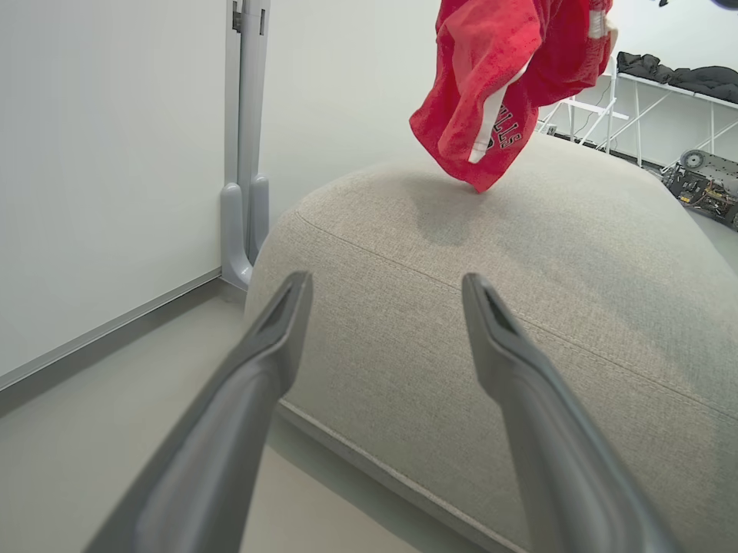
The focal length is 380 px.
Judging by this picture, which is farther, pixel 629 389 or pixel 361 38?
pixel 361 38

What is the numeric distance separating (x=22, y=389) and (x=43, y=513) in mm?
191

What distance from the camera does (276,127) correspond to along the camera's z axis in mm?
675

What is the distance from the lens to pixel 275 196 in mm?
762

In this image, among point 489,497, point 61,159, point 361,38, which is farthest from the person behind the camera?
point 361,38

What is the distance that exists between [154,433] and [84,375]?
0.501ft

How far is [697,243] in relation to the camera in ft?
1.587

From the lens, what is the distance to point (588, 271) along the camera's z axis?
34.0 centimetres

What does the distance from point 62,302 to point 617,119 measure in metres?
4.141

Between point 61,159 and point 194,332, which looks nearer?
point 61,159

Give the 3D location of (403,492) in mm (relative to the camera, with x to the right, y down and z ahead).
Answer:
(41, 241, 422)

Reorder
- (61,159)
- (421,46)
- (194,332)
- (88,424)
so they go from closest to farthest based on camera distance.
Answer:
1. (61,159)
2. (88,424)
3. (194,332)
4. (421,46)

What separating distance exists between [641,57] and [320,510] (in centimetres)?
407.1

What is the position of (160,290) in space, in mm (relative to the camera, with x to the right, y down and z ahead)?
(-332, 22, 605)

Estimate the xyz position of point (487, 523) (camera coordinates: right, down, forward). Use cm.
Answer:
(11.7, 24.0, 36.4)

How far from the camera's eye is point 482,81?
0.981 feet

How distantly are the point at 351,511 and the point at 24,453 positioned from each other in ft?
1.311

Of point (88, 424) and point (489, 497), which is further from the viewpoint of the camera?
point (88, 424)

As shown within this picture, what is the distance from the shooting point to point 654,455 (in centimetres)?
27.1

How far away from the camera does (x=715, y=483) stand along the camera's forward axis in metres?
0.260

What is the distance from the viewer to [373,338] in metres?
0.346

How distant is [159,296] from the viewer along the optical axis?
0.608m

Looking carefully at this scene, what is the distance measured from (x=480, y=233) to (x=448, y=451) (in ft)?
0.686
